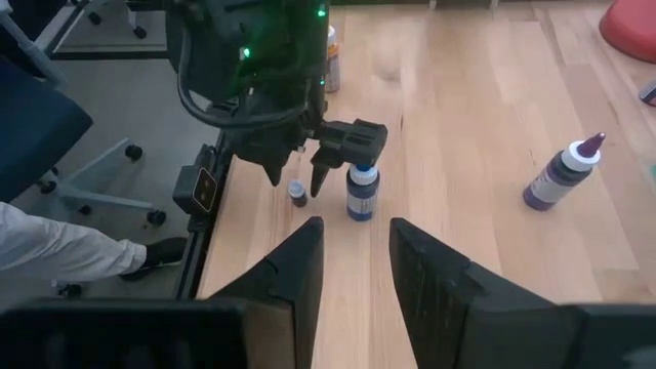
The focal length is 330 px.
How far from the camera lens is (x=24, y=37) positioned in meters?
1.01

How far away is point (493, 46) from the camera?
54.1 centimetres

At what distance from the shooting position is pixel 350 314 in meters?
0.35

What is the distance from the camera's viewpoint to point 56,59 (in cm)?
200.3

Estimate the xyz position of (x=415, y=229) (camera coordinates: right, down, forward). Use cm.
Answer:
(2.6, 1.3, 9.6)

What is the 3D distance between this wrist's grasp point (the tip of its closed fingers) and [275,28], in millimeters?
171

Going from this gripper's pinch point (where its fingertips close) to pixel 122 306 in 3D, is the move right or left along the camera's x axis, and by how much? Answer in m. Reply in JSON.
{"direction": "left", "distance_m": 0.032}

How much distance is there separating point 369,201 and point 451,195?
11.7 cm

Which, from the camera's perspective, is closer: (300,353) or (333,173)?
(300,353)

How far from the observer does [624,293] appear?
33.6cm

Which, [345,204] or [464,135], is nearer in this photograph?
[345,204]

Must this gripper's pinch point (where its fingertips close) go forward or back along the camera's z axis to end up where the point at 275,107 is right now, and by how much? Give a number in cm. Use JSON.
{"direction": "forward", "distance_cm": 15.8}

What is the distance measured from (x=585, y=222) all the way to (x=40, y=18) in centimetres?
305.6

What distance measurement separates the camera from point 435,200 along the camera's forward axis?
0.41 metres

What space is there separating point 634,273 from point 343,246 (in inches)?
12.07

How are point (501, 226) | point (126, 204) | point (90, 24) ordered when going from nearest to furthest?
point (501, 226), point (126, 204), point (90, 24)

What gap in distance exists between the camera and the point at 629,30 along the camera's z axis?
1.629 ft

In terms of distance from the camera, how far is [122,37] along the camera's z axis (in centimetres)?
206.6

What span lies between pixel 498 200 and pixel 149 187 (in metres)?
1.43

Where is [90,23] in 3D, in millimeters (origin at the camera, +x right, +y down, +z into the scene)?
(-1560, -1068, 2184)

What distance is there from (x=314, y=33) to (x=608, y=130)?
43.2 centimetres

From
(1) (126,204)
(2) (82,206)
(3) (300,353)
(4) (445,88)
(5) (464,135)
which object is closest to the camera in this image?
(3) (300,353)

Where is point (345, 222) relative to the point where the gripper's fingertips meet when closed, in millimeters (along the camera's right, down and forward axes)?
(13, 28, 292)

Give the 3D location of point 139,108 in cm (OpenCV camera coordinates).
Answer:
(-96.5, -39.4, 171.4)

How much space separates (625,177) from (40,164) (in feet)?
4.26

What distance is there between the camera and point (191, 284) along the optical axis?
0.38 m

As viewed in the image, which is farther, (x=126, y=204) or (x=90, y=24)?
(x=90, y=24)
